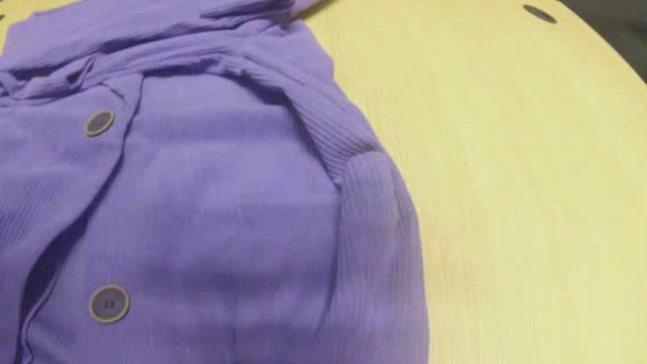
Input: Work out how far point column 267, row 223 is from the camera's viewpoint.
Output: Around 16.5 centimetres
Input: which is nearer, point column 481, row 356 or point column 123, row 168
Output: Point column 481, row 356
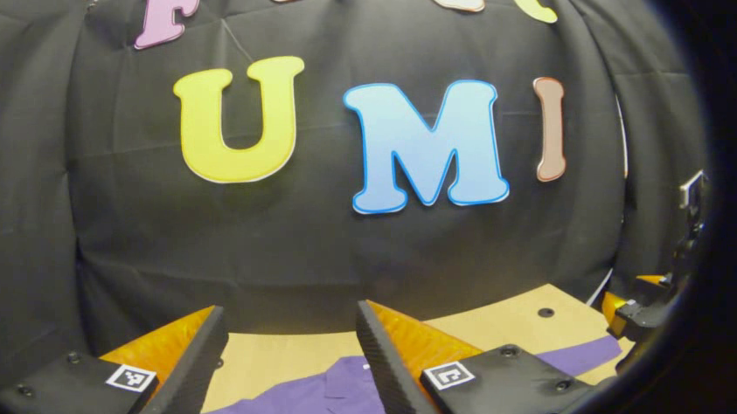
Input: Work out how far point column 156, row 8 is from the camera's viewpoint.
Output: Around 53.5 centimetres
